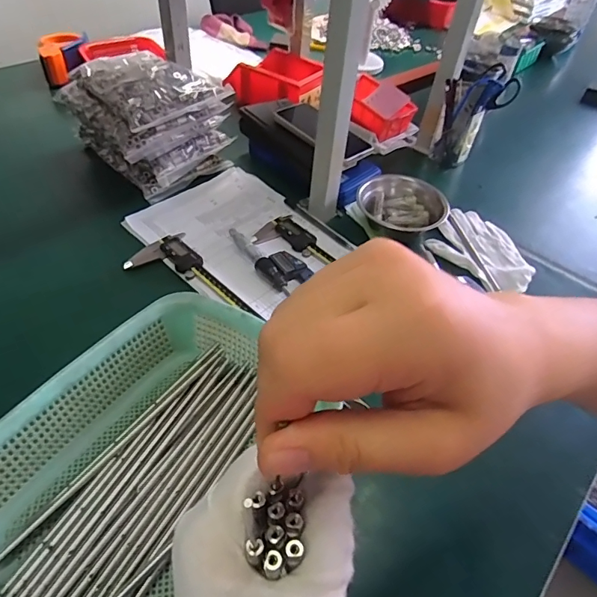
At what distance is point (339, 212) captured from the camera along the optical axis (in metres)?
0.677

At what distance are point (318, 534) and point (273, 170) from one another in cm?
63.6

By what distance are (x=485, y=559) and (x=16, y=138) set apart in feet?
4.648

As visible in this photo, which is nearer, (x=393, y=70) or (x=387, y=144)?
(x=387, y=144)

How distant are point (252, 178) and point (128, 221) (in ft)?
0.654

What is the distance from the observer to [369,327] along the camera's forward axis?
124 millimetres

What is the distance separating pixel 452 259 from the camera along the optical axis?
2.027ft

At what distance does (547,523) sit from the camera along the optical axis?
0.409m

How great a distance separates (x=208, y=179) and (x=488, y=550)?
592mm

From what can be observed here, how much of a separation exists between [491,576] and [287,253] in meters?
0.399

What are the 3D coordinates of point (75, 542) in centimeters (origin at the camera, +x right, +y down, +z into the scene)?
(-17.3, 18.8, 35.3)

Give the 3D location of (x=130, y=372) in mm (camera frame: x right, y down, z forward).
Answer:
(-168, 74, 455)

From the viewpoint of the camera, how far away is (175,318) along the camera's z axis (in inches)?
18.18

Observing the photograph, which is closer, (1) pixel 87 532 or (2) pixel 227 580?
(2) pixel 227 580

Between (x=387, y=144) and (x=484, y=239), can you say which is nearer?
(x=484, y=239)

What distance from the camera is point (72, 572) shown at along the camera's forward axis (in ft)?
1.118

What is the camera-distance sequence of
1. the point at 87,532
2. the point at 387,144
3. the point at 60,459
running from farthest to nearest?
the point at 387,144 → the point at 60,459 → the point at 87,532

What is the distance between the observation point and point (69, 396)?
40.4 centimetres

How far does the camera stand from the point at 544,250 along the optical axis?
0.656 metres

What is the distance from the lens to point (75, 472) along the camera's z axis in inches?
16.30

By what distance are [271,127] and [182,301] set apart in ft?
1.179

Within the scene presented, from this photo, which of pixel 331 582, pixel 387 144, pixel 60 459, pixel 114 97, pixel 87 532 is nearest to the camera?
pixel 331 582

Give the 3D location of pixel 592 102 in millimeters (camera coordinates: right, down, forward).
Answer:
(646, -429, 999)
